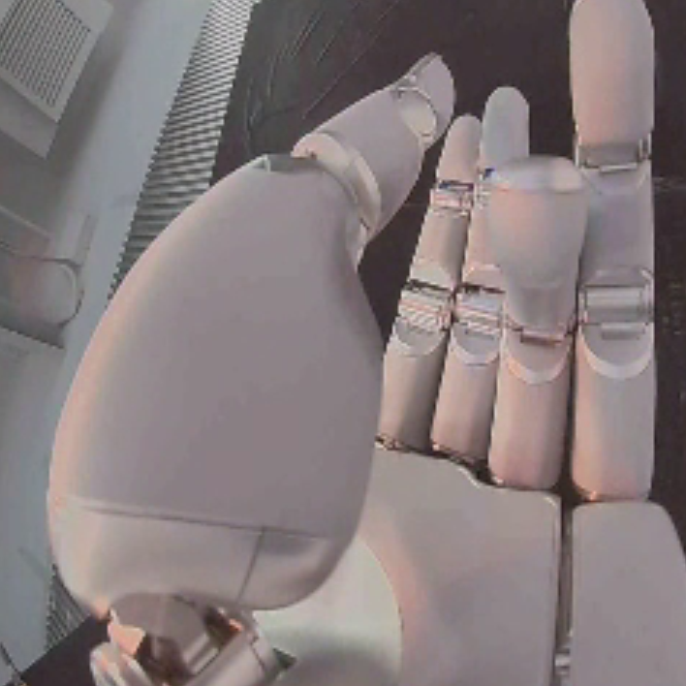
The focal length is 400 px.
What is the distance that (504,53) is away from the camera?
0.70 m

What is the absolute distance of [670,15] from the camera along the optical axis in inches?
20.27

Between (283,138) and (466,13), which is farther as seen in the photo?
(283,138)

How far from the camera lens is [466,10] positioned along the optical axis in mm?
758

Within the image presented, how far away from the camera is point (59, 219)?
124.4 centimetres

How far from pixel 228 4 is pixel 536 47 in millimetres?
1189

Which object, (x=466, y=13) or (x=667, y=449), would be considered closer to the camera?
(x=667, y=449)

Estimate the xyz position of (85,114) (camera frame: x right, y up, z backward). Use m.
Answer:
(-1.065, 0.683, -1.276)

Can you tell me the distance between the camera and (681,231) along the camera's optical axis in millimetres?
556

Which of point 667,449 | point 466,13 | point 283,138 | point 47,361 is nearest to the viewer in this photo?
point 667,449

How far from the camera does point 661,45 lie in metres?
0.53

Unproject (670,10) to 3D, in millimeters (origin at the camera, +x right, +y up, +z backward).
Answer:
(700, 511, -513)

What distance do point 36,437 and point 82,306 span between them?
442 mm

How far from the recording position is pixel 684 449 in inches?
20.60

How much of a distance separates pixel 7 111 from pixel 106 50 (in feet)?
1.61

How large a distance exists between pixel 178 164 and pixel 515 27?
1.04 metres

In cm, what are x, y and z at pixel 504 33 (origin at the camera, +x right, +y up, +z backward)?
(36.6, 53.5, -70.4)

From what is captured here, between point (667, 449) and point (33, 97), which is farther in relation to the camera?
point (33, 97)

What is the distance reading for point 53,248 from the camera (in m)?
1.23

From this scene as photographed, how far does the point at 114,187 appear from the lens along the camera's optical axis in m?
1.37

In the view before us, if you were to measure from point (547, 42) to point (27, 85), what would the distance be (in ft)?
5.71

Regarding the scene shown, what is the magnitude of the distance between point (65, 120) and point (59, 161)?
141 mm

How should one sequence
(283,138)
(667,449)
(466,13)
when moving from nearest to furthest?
(667,449) → (466,13) → (283,138)
